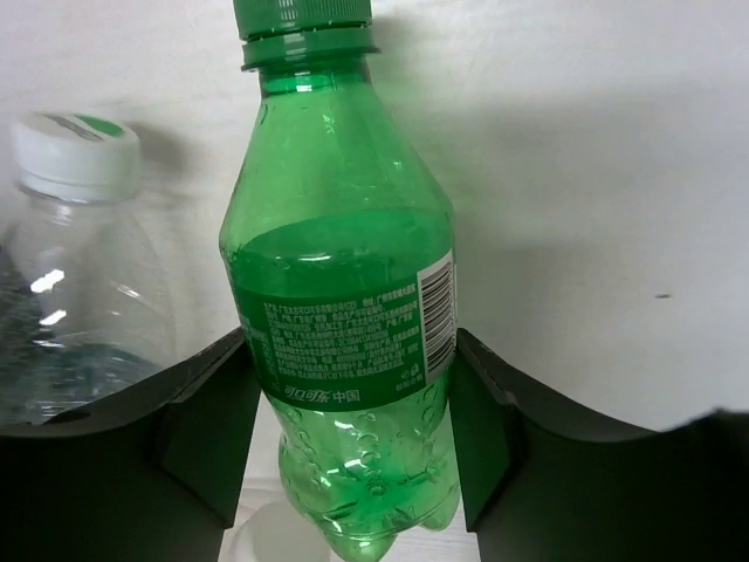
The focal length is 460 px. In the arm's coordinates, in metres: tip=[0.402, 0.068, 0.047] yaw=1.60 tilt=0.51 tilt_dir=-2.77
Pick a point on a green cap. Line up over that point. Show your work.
Green cap: at (279, 29)
Going straight down, the gripper lands at: (355, 339)
Gap right in the picture ≈ -0.009 m
Gap up in the picture ≈ 0.085 m
Picture right, in the arm's axes = (cos(yaw), sin(yaw)) = (cos(1.60), sin(1.60)) = (-0.029, 1.000)
Picture up, in the arm's axes = (-sin(yaw), cos(yaw)) = (-1.000, -0.029)
Move = gap right × picture right + gap up × picture up = -0.009 × (-0.029, 1.000) + 0.085 × (-1.000, -0.029) = (-0.085, -0.011) m
Target = tip + move = (0.402, 0.068) + (-0.085, -0.011) = (0.317, 0.057) m
Length of the move = √((-0.085)² + (-0.011)²) = 0.086 m
Already lined up (within 0.02 m)? 0.086 ≥ 0.02, so no
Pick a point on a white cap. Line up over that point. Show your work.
White cap: at (74, 157)
Going straight down, the gripper lands at: (355, 339)
Gap right in the picture ≈ -0.082 m
Gap up in the picture ≈ 0.056 m
Picture right, in the arm's axes = (cos(yaw), sin(yaw)) = (cos(1.60), sin(1.60)) = (-0.029, 1.000)
Picture up, in the arm's axes = (-sin(yaw), cos(yaw)) = (-1.000, -0.029)
Move = gap right × picture right + gap up × picture up = -0.082 × (-0.029, 1.000) + 0.056 × (-1.000, -0.029) = (-0.054, -0.084) m
Target = tip + move = (0.402, 0.068) + (-0.054, -0.084) = (0.348, -0.016) m
Length of the move = √((-0.054)² + (-0.084)²) = 0.100 m
Already lined up (within 0.02 m)? 0.100 ≥ 0.02, so no
